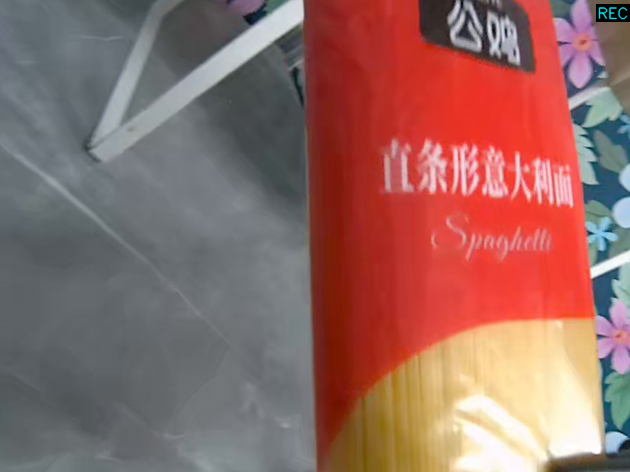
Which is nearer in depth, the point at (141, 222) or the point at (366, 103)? the point at (366, 103)
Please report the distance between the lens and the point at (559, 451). 14.1cm
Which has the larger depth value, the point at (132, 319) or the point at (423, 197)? the point at (132, 319)
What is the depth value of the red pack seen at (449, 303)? 13.8cm
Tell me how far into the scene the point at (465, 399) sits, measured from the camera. 13.4cm
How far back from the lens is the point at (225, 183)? 50.6cm
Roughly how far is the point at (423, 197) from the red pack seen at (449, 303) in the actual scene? 2.5cm
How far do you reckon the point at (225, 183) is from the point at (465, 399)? 39.4cm
